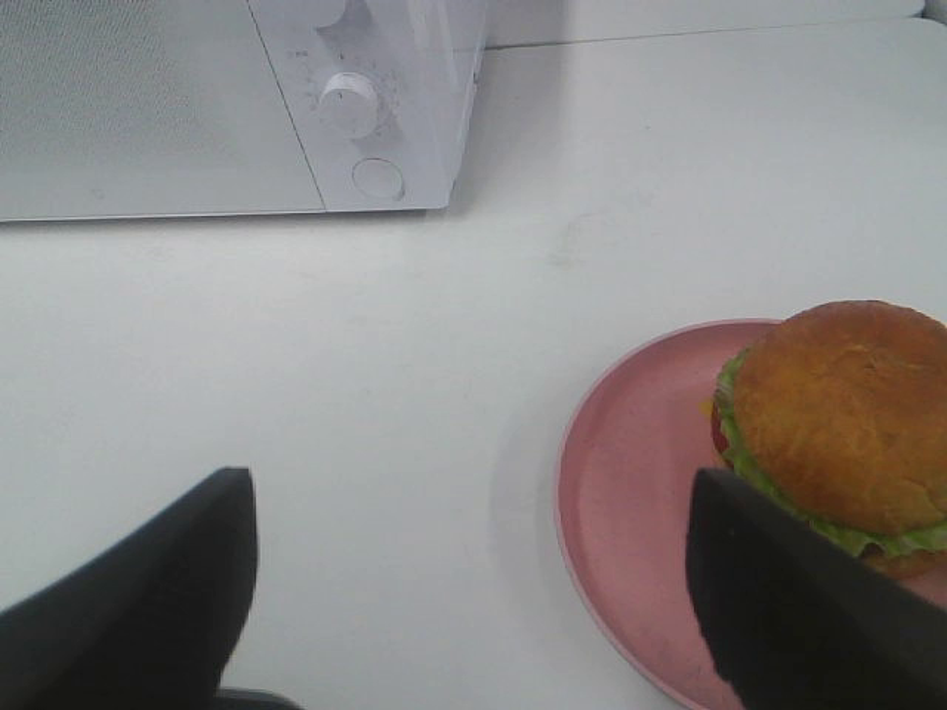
Q1. Could the fingertips reach the pink round plate at (637, 444) only by traveling more than 0.2 metres in a straight line?
A1. yep

Q2. The burger at (830, 410) is the target. Which way does the pink round plate at (637, 444) have to move in the image to reach it, right or left?
A2. right

